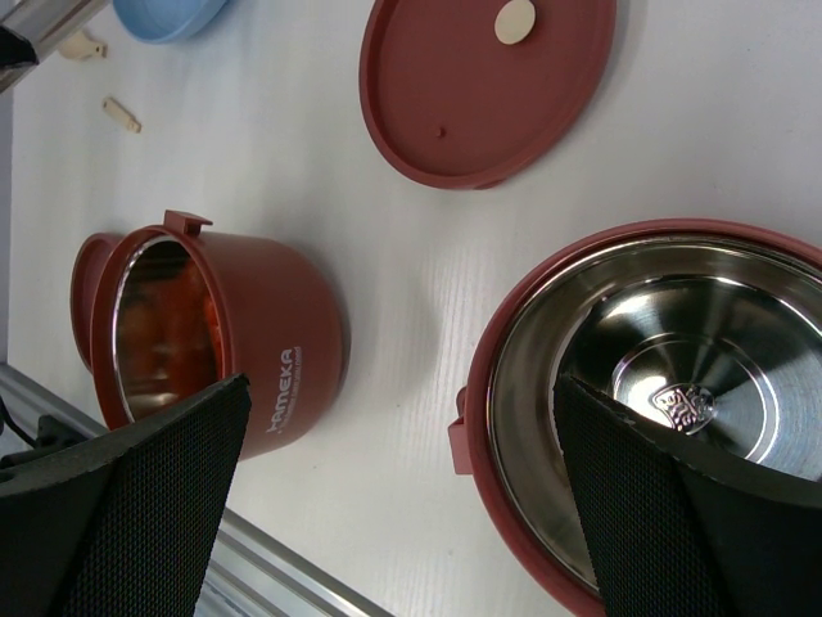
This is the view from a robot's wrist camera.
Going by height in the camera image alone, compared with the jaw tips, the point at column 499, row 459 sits lower.
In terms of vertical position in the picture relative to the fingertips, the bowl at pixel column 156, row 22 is further up.
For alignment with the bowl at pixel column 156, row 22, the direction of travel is left.
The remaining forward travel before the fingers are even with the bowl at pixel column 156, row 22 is 15.0 in.
